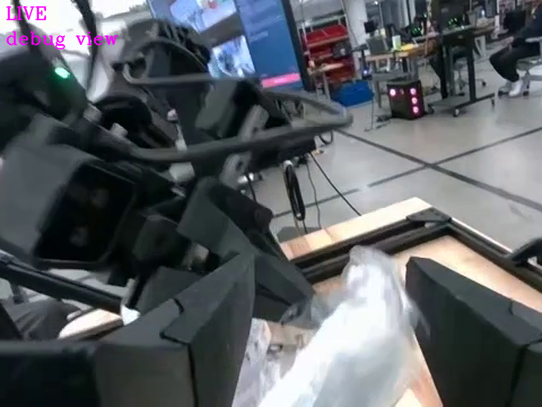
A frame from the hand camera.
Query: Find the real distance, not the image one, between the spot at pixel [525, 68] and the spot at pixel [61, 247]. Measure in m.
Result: 5.2
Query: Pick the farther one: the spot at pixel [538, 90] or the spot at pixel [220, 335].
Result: spot at pixel [538, 90]
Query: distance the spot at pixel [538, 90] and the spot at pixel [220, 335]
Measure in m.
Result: 5.7
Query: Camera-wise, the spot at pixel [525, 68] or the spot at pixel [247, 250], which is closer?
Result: spot at pixel [247, 250]
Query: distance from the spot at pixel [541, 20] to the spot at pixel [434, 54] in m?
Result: 1.2
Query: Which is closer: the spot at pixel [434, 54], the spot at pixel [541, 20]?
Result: spot at pixel [541, 20]
